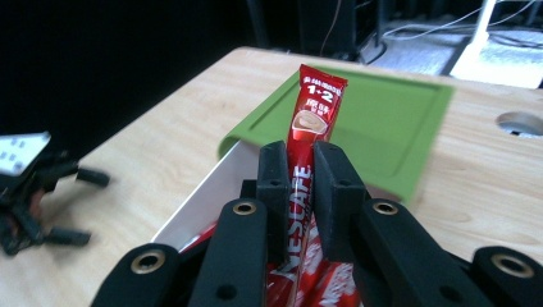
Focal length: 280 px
between the point at (55, 26) and the point at (179, 70) which is further from camera
Use a full sentence.
=> Checking the point at (55, 26) against the point at (179, 70), the farther from the camera turns out to be the point at (179, 70).
Is the green lid near (377, 122) at a shallower depth than the point at (338, 191)? Yes or no?
=> no
How far away does the point at (109, 133) sit from the point where this was shot? Use a full sentence.
=> The point at (109, 133) lies at roughly 42.4 inches from the camera.
distance camera the point at (135, 161)
Use a full sentence.
=> The camera sees the point at (135, 161) at a depth of 17.1 inches.
farther from camera: the point at (470, 146) than the point at (372, 108)? Yes or no?
=> yes
